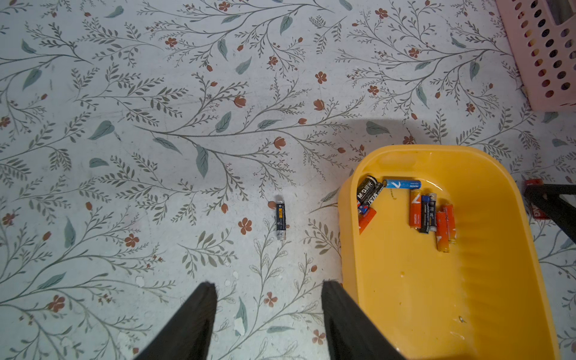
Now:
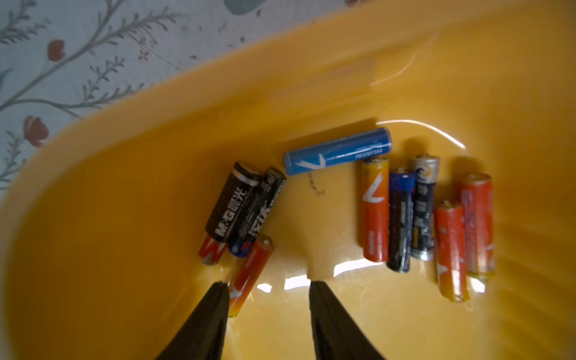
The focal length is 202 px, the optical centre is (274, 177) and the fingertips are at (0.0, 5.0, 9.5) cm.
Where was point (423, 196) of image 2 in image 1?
[432, 205]
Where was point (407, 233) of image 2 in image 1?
[427, 217]
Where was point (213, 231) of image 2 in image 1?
[357, 195]
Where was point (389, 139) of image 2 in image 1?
[420, 184]
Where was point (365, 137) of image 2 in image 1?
[412, 180]
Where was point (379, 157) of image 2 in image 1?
[417, 189]
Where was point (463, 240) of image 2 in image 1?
[445, 225]
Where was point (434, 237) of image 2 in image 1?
[436, 223]
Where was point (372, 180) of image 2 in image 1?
[415, 195]
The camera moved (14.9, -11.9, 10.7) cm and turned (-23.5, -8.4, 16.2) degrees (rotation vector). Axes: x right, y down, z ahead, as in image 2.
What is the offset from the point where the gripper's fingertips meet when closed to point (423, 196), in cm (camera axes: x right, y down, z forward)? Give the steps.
Match in image 1: (432, 205)
Lens distortion: small
With the camera's turn undone = (432, 205) rotated by (23.5, 8.4, -16.2) degrees = (492, 57)
Parallax in y = 57 − 196 = -139 px
Pixels from centre = 57 − 177 = -120 px
Depth = (focal length × move down − pixels from centre × move ahead) / parallax = (202 × (-11.9) − (-120) × 10.7) / (-139) = (-2403.8 − (-1284)) / (-139) = -1119.8 / (-139) = 8.1 cm
Right of the camera = (x − centre x) × depth / focal length = (423 − 274) × 8.1 / 202 = 6.0 cm
Down from the camera = (y − centre y) × depth / focal length = (196 − 177) × 8.1 / 202 = 0.8 cm
Offset = (right, down, depth) − fingertips = (6.0, 0.8, 8.1) − (0.0, 5.0, 9.5) = (6.0, -4.2, -1.4) cm
Between the fingers? no
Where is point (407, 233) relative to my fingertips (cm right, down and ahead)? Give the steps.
Match in image 1: (427, 217)
Lens distortion: small
With the camera's turn undone = (427, 217) rotated by (23.5, 8.4, -16.2) degrees = (483, 75)
Parallax in y = 75 − 233 = -158 px
Pixels from centre = 75 − 177 = -102 px
Depth = (focal length × move down − pixels from centre × move ahead) / parallax = (202 × (-11.9) − (-102) × 10.7) / (-158) = (-2403.8 − (-1091.4)) / (-158) = -1312.4 / (-158) = 8.3 cm
Right of the camera = (x − centre x) × depth / focal length = (407 − 274) × 8.3 / 202 = 5.5 cm
Down from the camera = (y − centre y) × depth / focal length = (233 − 177) × 8.3 / 202 = 2.3 cm
Offset = (right, down, depth) − fingertips = (5.5, 2.3, 8.3) − (0.0, 5.0, 9.5) = (5.5, -2.7, -1.2) cm
Between the fingers? no
